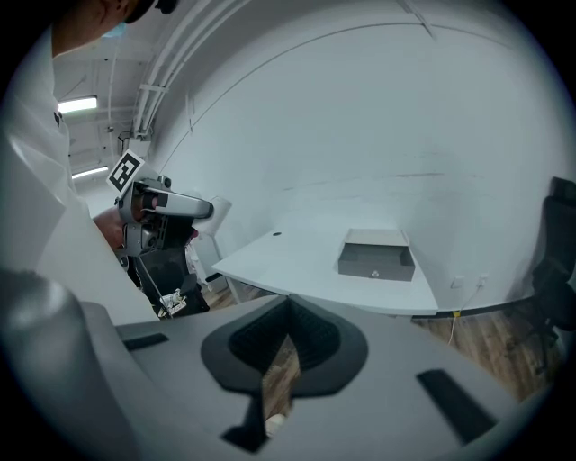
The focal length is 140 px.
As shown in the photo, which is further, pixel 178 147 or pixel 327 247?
pixel 178 147

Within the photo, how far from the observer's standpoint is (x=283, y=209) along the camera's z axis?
100.3cm

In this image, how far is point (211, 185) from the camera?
1.326 meters

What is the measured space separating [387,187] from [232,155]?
120.9 cm

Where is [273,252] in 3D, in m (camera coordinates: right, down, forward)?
(-0.082, 0.121, 0.699)

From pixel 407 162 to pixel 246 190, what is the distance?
45.39 inches

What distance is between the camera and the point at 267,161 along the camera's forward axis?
93.9 centimetres

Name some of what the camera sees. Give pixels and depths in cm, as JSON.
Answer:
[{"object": "box", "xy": [377, 254], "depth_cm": 47.5}]

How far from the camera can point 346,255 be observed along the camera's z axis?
51.2cm

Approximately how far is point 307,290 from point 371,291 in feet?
0.619

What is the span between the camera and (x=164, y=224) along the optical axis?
7.17 inches

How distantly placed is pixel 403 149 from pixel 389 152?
8.4cm

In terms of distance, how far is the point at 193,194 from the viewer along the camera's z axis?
148.1 centimetres

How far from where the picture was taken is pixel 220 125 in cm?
103.9

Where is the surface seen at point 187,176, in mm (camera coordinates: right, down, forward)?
(-1368, -723, 1524)

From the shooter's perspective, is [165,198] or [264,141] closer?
[165,198]

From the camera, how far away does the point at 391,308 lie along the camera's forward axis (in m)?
0.262

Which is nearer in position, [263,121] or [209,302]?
[263,121]
